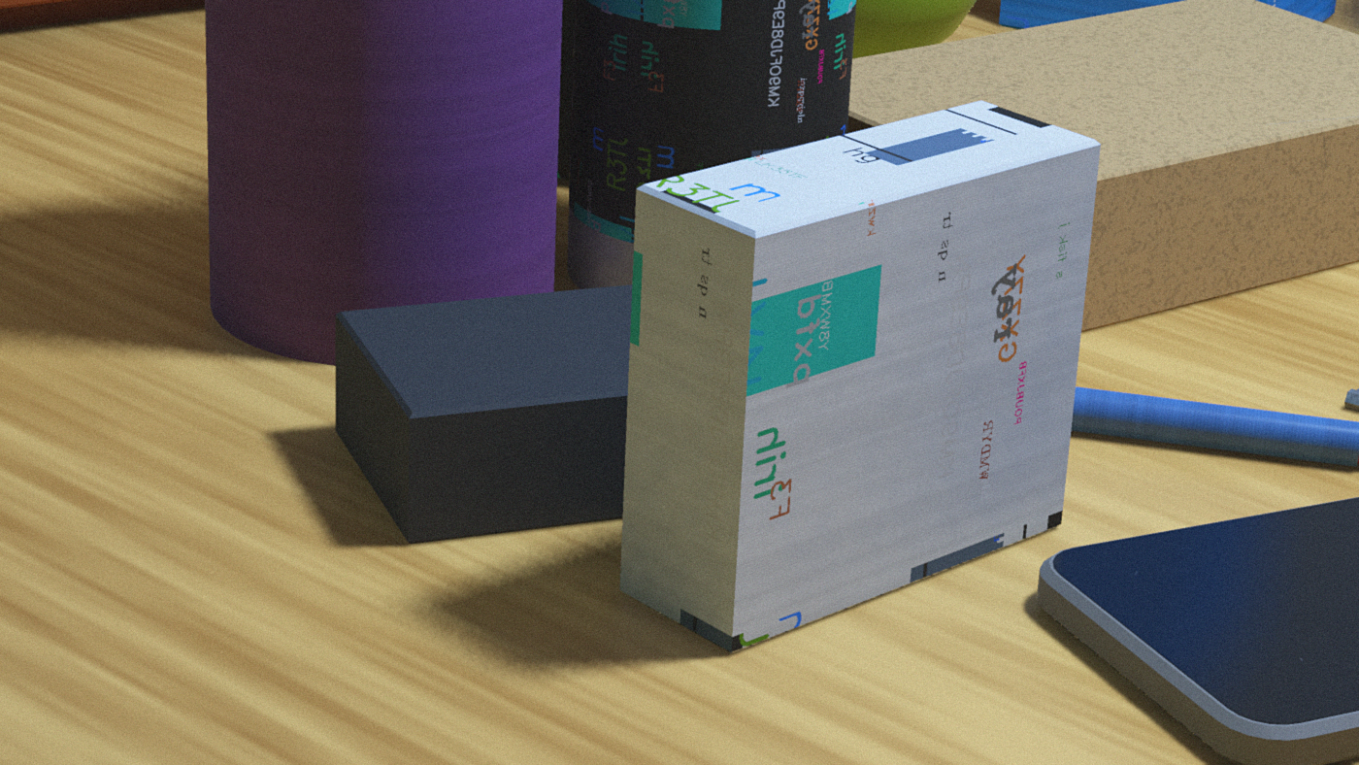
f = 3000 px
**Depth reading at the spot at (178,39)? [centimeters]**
78.8 centimetres

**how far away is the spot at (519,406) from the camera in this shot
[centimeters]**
51.4 centimetres

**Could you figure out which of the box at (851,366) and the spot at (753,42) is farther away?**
The spot at (753,42)

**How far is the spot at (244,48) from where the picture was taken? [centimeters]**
57.4 centimetres

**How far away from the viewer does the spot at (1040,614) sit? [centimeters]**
50.4 centimetres

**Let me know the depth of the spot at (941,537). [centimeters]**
51.2 centimetres

